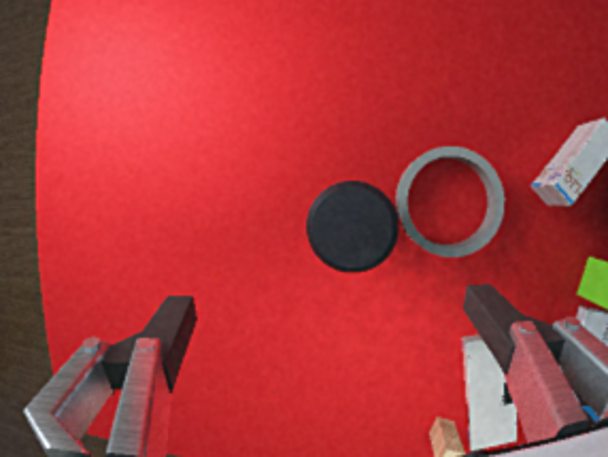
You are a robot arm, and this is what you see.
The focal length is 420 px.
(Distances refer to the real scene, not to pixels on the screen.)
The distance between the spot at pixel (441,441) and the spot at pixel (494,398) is 6 centimetres.
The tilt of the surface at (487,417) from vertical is 90 deg.
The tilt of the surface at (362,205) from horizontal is 0 deg.
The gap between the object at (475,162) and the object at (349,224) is 1 centimetre.
